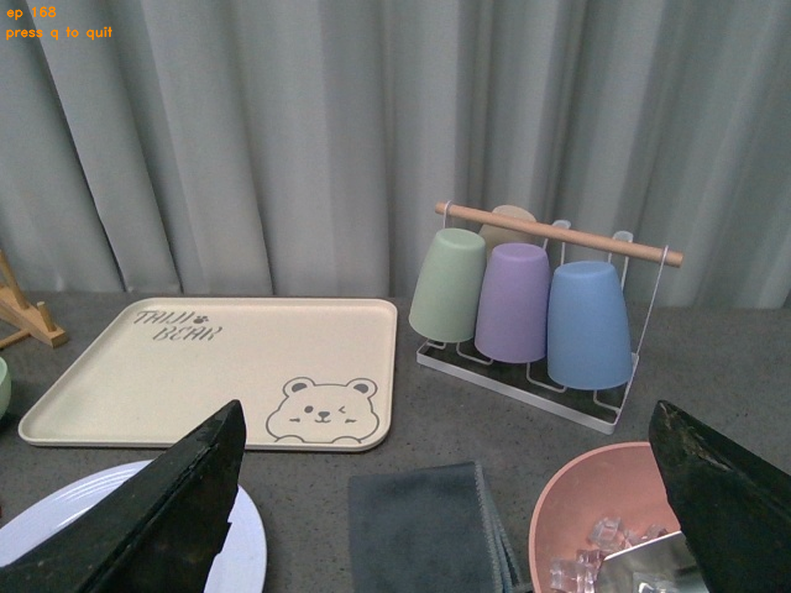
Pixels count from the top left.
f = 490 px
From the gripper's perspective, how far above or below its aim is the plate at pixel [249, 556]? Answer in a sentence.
In the eye-in-hand camera, the up/down gap between the gripper's aim and the plate at pixel [249, 556] is 270mm down.
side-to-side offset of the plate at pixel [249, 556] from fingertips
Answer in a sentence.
The lateral offset of the plate at pixel [249, 556] from the gripper fingertips is 116mm left.
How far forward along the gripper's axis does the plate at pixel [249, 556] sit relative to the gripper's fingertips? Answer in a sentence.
In the gripper's forward direction, the gap from the tips to the plate at pixel [249, 556] measures 140mm.
